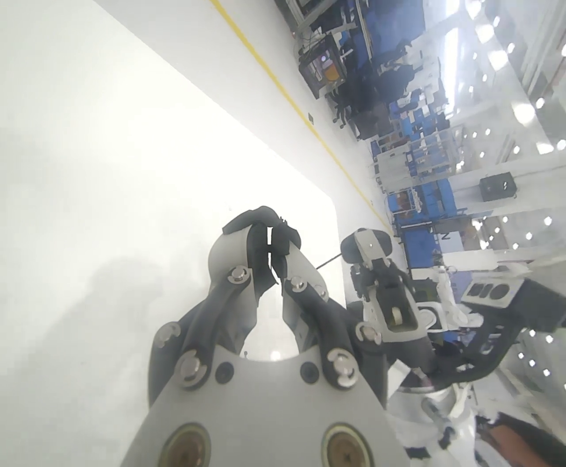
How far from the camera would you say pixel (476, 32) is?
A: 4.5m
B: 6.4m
A

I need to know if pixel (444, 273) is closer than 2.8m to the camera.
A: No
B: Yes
B

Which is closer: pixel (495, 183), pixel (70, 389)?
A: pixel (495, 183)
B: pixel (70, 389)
B

